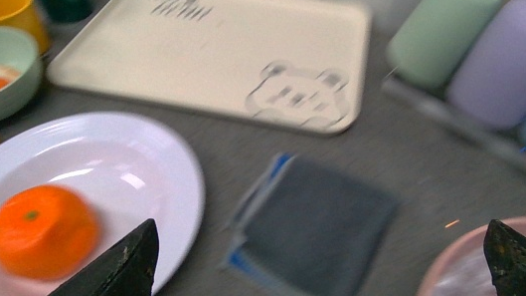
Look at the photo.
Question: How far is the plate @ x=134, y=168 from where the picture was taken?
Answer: Close to 0.389 m.

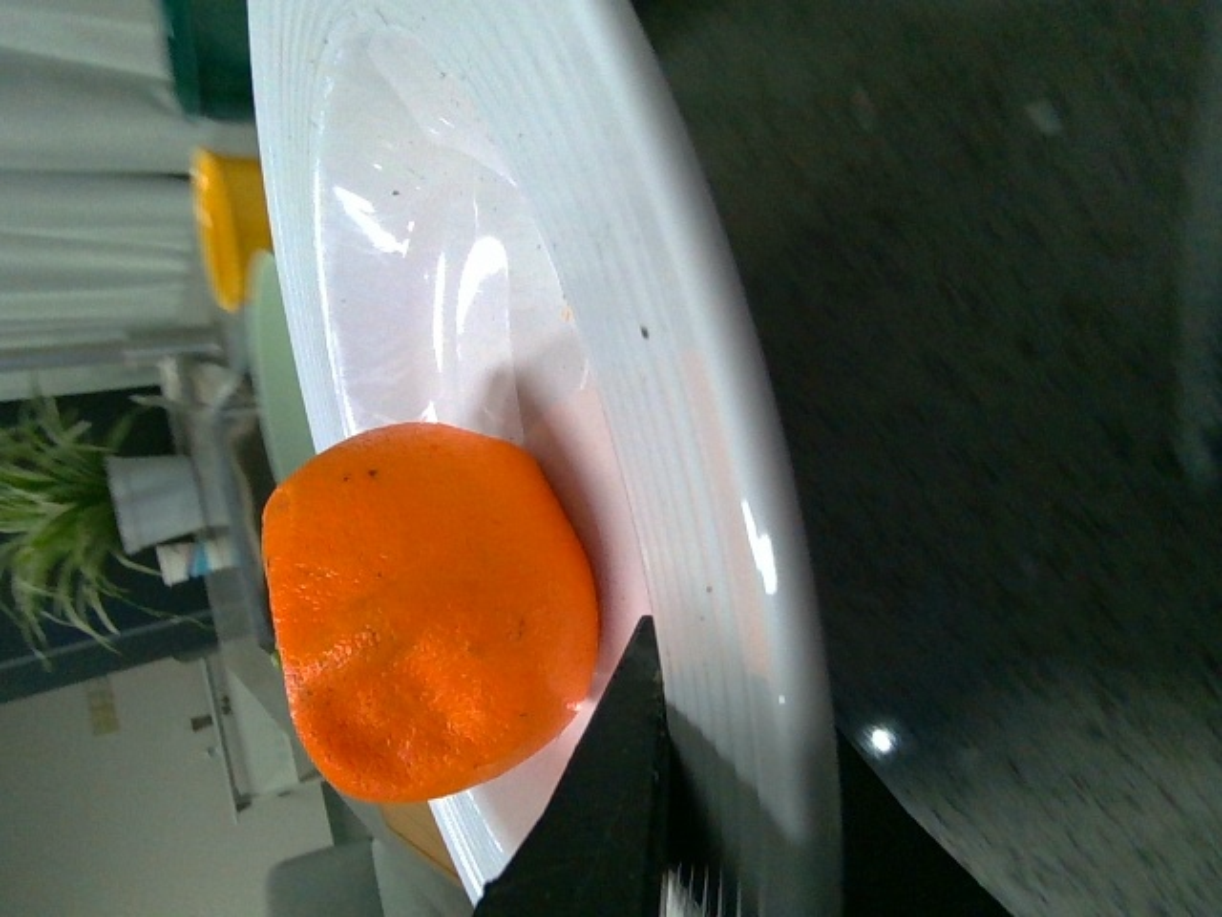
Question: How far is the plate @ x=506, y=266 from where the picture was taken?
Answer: Close to 0.154 m.

